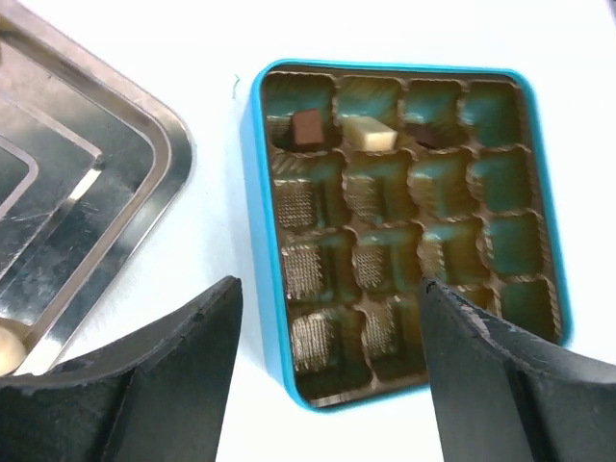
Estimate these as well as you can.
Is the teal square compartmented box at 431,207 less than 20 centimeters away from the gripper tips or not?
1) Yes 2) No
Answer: 1
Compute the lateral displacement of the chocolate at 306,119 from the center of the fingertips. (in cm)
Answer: Left 1.3 centimeters
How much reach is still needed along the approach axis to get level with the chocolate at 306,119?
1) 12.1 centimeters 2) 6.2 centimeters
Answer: 1
